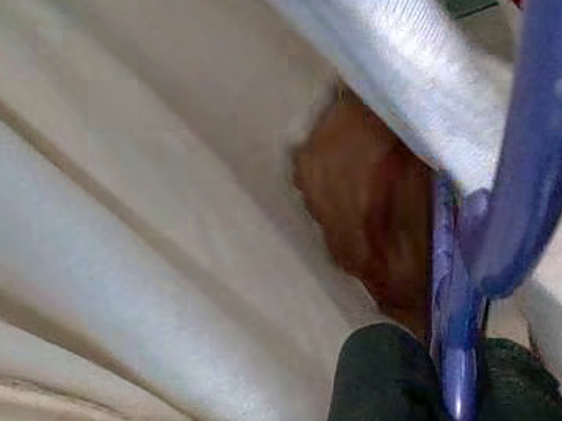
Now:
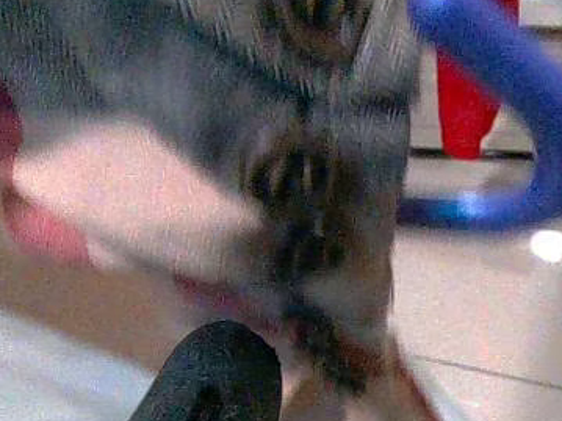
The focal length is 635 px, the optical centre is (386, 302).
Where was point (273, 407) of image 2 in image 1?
on the gripper
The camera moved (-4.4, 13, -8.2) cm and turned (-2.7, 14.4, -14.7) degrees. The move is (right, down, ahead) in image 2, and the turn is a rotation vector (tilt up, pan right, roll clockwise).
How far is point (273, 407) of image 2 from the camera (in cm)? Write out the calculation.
In image 1: it moves with the camera, so can't triangulate
Depth ~ 8.9 cm
